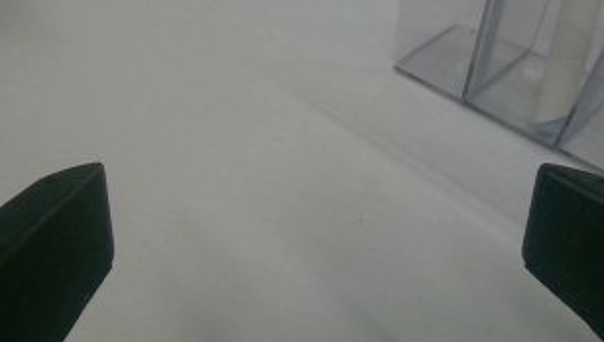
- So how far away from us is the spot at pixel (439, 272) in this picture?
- 14.4 centimetres.
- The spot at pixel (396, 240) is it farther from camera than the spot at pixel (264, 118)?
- No.
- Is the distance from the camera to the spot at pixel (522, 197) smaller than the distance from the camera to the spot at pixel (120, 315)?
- No.
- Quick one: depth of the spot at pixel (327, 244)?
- 15.2 centimetres.
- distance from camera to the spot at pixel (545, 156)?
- 17.6 centimetres.
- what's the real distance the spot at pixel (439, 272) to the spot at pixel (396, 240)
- 1.7 centimetres.
